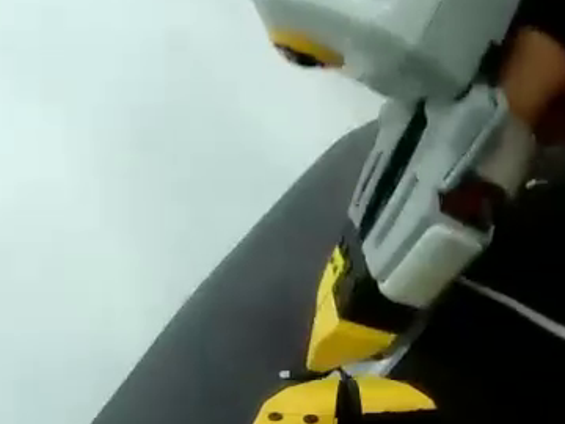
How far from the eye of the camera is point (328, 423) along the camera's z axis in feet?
0.235

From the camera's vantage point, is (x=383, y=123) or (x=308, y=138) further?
(x=308, y=138)

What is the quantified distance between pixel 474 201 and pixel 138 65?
44.6 centimetres

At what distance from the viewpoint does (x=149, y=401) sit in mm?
240

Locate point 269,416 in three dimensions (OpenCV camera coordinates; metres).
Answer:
(-0.006, 0.053, 0.075)

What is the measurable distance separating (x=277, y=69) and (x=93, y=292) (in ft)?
1.352

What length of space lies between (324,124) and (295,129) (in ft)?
0.193

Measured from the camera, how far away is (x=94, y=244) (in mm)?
338

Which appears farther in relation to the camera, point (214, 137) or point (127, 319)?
point (214, 137)

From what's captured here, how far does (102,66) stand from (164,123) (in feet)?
0.407

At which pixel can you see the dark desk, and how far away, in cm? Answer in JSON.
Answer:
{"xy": [231, 355], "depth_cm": 21.7}

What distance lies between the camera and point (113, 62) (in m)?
0.372

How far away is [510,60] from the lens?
0.217 ft

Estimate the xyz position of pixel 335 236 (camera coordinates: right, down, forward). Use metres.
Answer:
(0.042, 0.019, 0.262)

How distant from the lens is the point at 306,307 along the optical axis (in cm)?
20.6

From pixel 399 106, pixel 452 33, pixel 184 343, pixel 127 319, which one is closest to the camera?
pixel 452 33

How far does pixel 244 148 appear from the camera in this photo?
17.92 inches

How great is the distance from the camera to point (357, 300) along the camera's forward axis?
10.2 centimetres
